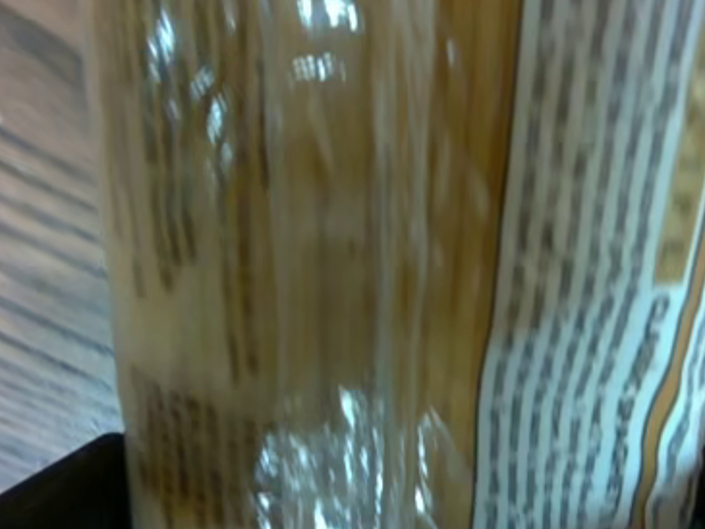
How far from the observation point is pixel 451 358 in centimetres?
6.4

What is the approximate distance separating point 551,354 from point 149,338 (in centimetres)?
4.4

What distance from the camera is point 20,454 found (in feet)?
0.360

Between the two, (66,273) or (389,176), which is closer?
(389,176)

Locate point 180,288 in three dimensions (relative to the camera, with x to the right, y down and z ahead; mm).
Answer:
(-18, 3, 69)

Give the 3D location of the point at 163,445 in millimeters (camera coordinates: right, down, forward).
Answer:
(-22, 21, 76)

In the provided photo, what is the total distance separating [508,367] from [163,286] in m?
0.038

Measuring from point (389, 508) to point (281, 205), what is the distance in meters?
0.036

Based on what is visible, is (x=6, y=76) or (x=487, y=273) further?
(x=6, y=76)

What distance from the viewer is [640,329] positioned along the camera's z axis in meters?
0.065

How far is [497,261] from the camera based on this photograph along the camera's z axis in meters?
0.061

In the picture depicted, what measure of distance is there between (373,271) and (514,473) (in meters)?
0.028

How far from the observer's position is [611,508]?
7.0 centimetres

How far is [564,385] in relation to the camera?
65mm

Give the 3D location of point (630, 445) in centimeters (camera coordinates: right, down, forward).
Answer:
(3.1, 2.0, 6.9)

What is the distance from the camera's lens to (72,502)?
8.0cm

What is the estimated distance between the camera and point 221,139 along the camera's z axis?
0.204 feet

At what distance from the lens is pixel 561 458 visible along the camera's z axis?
0.068 m

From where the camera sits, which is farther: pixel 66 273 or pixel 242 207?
pixel 66 273

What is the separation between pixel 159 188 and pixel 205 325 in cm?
1.5
